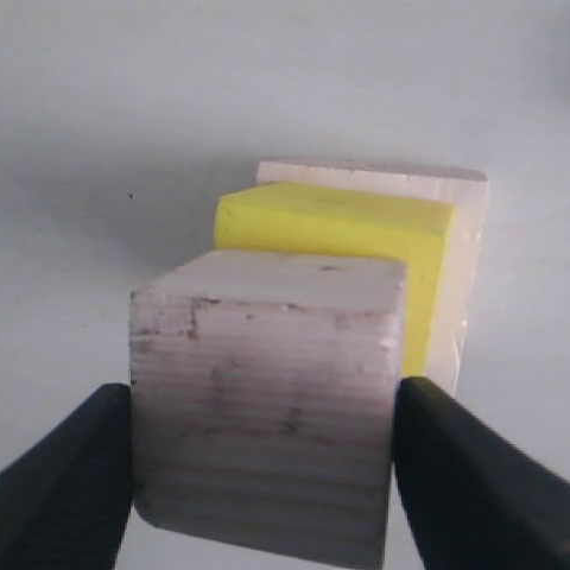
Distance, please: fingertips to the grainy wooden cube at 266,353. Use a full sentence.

The grainy wooden cube at 266,353 lies roughly 2.4 centimeters from the fingertips.

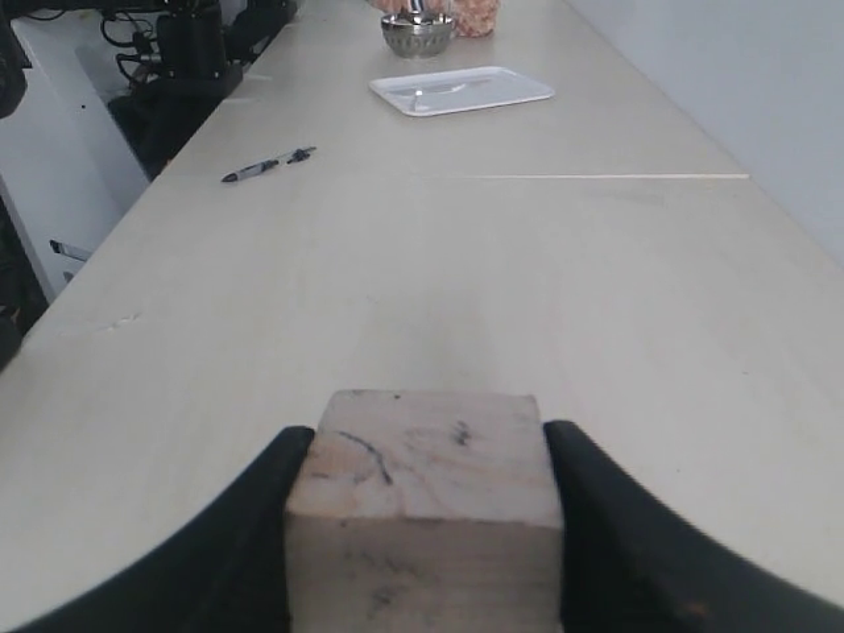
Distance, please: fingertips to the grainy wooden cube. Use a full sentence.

The grainy wooden cube lies roughly 3.6 centimeters from the fingertips.

